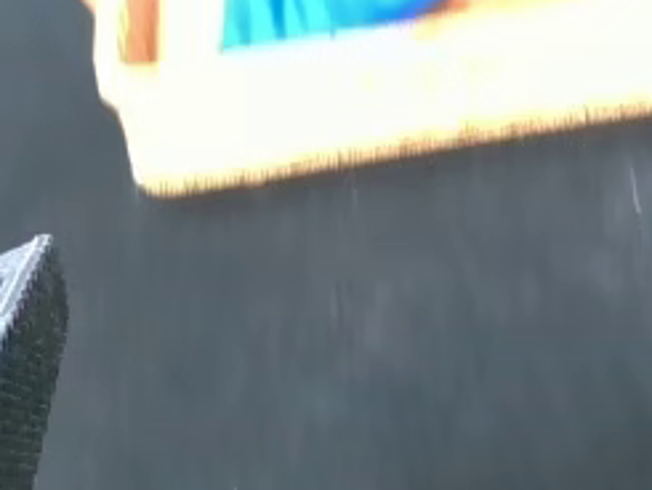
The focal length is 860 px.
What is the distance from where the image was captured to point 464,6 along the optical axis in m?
0.536

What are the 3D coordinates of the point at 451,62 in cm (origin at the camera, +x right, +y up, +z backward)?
(6.6, 9.6, -46.2)

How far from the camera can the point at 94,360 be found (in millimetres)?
433

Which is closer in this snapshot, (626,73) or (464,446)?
(464,446)

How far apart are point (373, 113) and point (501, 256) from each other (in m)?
0.110

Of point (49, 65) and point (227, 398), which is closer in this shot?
point (227, 398)

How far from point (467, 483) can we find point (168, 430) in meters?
0.139

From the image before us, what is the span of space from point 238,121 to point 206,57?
12.6 cm

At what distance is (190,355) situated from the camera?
42.7cm

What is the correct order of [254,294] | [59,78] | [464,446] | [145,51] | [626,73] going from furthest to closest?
[59,78], [145,51], [626,73], [254,294], [464,446]

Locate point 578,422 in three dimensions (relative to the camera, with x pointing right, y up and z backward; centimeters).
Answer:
(11.0, -7.7, -37.3)

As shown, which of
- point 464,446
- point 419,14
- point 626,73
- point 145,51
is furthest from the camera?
point 145,51

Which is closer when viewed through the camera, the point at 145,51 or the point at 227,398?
the point at 227,398

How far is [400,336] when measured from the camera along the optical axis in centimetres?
41.8

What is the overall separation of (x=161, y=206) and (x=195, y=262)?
0.174 ft

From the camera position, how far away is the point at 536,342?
40.5cm

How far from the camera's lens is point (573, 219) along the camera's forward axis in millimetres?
453

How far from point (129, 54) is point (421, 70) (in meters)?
0.178

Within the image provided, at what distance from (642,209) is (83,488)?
312 mm

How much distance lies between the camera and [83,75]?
60.1 cm

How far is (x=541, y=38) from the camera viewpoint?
1.508ft

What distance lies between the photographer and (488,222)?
460mm

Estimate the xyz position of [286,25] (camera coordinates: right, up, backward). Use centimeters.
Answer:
(-2.4, 13.3, -52.9)
